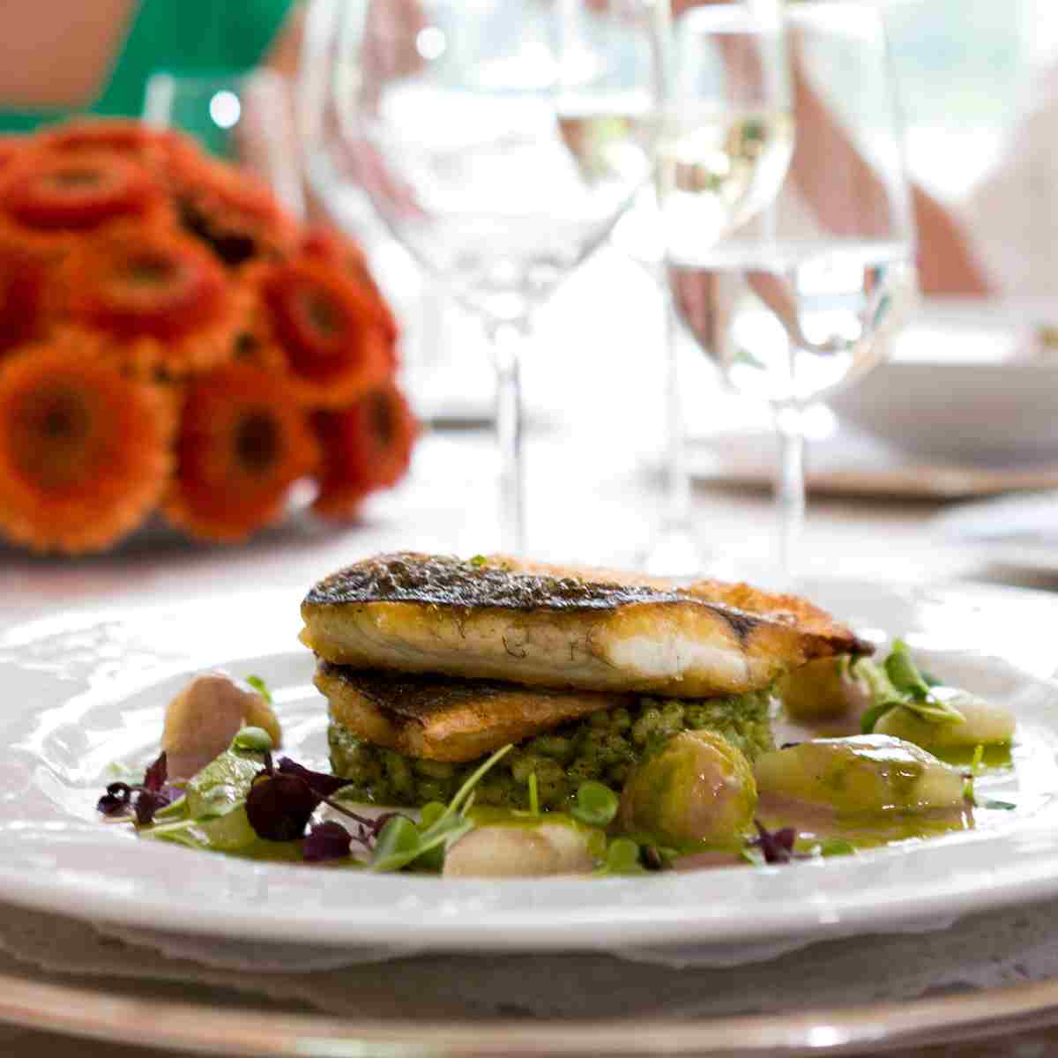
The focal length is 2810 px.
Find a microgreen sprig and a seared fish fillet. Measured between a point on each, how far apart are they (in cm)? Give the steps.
Microgreen sprig: pixel (900, 689), depth ≈ 73.5 cm
Seared fish fillet: pixel (551, 629), depth ≈ 60.5 cm
Offset across the image ≈ 9.4 cm
Depth offset = 73.5 - 60.5 = 13.0 cm
Straight-line distance = √(offset across the image² + depth offset²) = √(9.4² + 13.0²) = 16.0 cm
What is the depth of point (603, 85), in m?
0.93
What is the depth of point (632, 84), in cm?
92.4
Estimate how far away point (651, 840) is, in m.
0.60
